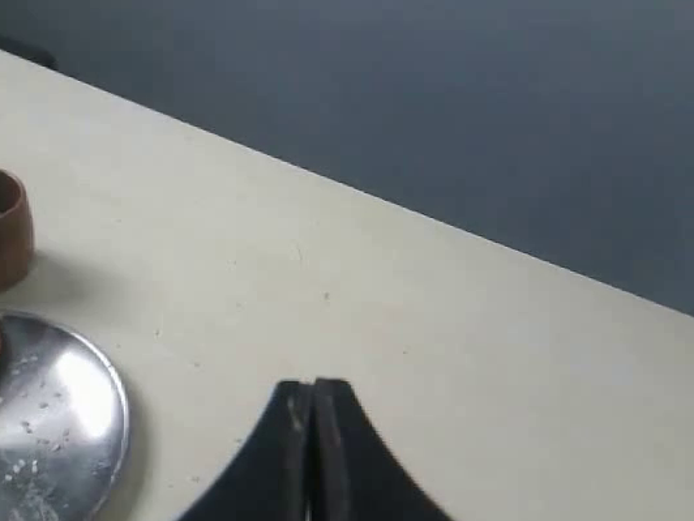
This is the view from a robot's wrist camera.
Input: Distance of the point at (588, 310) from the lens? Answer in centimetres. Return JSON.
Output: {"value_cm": 65.7}
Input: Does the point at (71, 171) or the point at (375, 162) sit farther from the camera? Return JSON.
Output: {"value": "point at (375, 162)"}
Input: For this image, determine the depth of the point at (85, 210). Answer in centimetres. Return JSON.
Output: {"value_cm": 56.4}
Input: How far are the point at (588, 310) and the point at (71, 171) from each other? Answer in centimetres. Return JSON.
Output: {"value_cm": 52.1}
